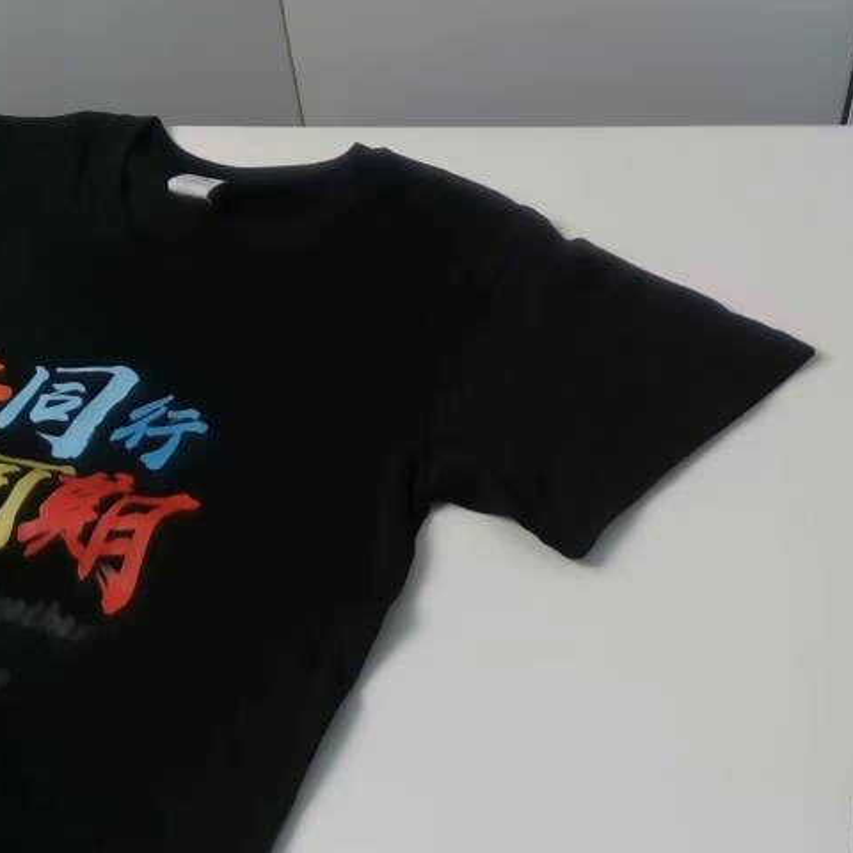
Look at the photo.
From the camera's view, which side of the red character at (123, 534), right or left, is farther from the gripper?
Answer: Left
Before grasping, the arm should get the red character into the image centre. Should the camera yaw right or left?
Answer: Left
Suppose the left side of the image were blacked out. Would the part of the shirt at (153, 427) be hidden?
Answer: Yes
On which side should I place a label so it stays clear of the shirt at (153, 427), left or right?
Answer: Right
